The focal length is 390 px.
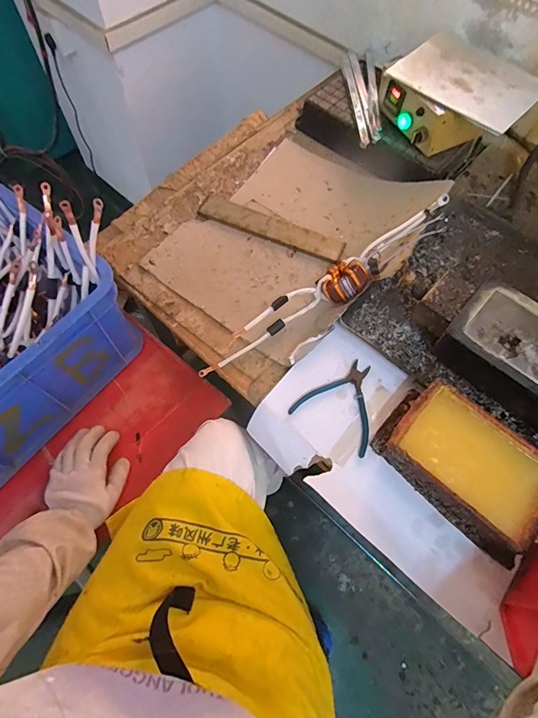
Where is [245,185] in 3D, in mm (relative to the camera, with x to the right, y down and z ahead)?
(-50, -368, 825)

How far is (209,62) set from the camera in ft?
4.28

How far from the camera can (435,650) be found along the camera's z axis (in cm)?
112.2

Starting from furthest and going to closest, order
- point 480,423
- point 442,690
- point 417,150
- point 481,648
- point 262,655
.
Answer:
point 442,690, point 481,648, point 417,150, point 480,423, point 262,655

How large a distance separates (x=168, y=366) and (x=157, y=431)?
0.12 meters

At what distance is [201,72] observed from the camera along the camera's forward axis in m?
1.33

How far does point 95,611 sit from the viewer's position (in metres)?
0.47

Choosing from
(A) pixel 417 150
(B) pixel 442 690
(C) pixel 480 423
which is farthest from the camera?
(B) pixel 442 690

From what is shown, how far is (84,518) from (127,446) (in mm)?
128

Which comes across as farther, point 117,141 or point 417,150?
point 117,141

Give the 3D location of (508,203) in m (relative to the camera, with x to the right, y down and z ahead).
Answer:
(0.498, -0.323, 0.809)

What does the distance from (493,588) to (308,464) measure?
28.4 cm

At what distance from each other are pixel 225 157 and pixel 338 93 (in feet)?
0.98

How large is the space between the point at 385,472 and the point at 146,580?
1.137 feet

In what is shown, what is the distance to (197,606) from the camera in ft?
1.54

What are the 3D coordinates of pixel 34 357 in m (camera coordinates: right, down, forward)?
(-0.296, -0.002, 0.491)

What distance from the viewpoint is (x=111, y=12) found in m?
1.11

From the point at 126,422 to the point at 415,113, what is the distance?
79.2 cm

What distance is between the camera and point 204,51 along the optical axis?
1.25m

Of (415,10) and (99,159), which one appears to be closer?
(415,10)

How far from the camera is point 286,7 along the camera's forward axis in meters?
1.10

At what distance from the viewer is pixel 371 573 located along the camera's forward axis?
46.97 inches

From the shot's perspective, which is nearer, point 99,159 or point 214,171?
point 214,171
